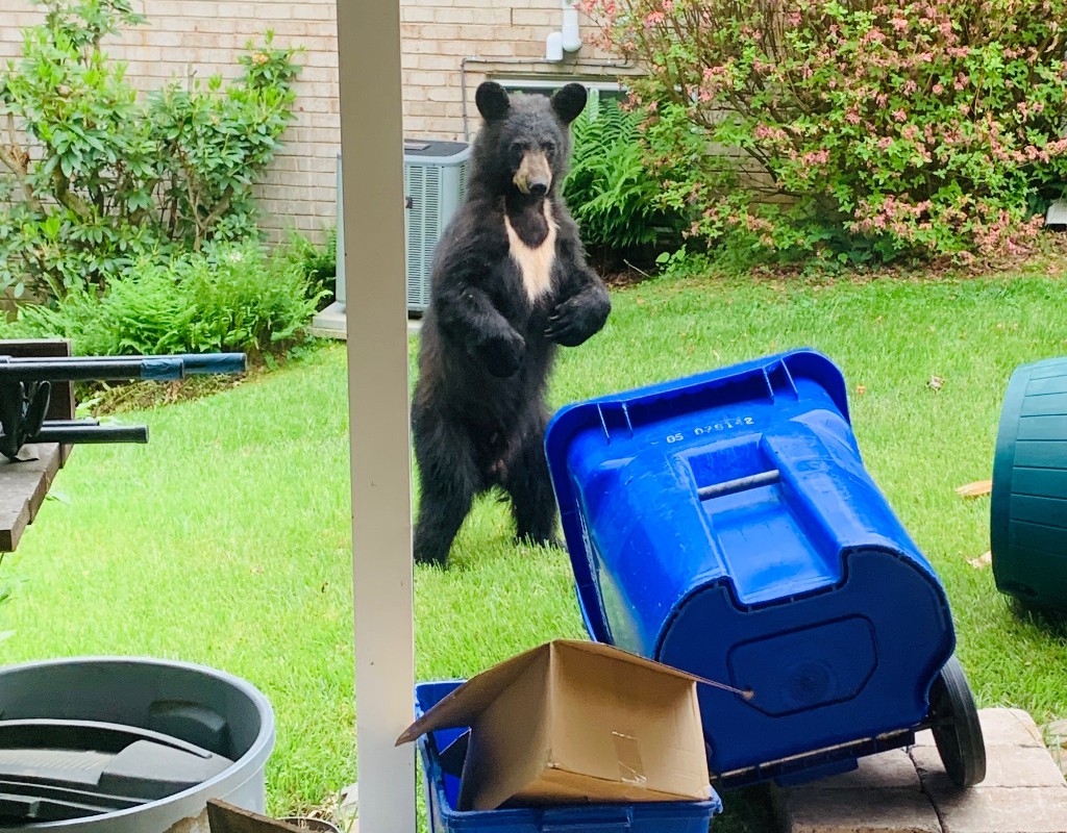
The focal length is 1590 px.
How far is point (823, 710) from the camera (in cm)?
406.6
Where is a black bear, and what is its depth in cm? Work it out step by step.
Position in the image: (501, 320)
Edge pixels: (442, 563), (536, 98)
Apparent size = sqrt((536 - 442)^2 + (563 - 98)^2) = 474 px
Physical size ≈ 140.7 cm
Distance = focal length * physical size / apparent size = 1590 * 140.7 / 474 = 472.0 cm
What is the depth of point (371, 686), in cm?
435.6
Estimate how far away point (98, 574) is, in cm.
502.5
